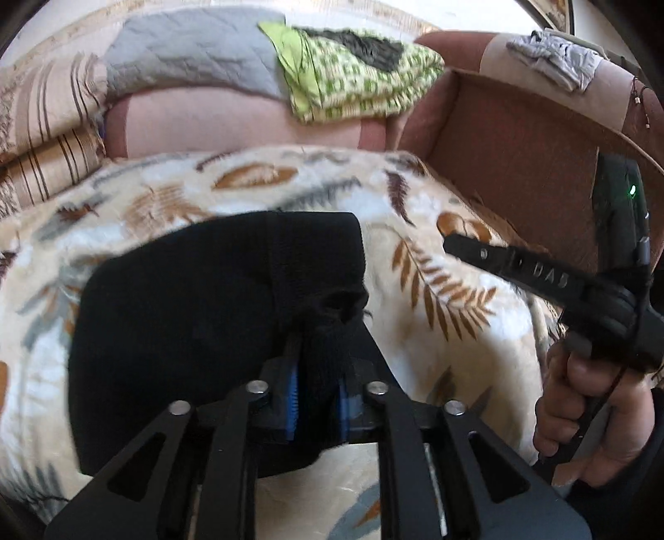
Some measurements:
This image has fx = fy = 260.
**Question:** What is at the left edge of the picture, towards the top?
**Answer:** It is a striped, patterned cushion or folded fabric.

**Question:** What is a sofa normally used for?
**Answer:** A sofa is normally used for sitting or lounging on.

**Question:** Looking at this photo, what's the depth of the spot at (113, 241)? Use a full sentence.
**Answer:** The spot at (113, 241) is at a depth of 23.4 cm.

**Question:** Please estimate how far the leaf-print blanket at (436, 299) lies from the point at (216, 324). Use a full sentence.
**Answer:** From the leaf-print blanket at (436, 299) to the point at (216, 324) it is 20.8 cm.

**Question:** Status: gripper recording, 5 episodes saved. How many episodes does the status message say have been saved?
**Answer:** The status message says 5 episodes have been saved.

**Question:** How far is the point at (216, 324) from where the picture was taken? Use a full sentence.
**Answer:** Along the camera's viewing axis, the point at (216, 324) is 13.1 cm out.

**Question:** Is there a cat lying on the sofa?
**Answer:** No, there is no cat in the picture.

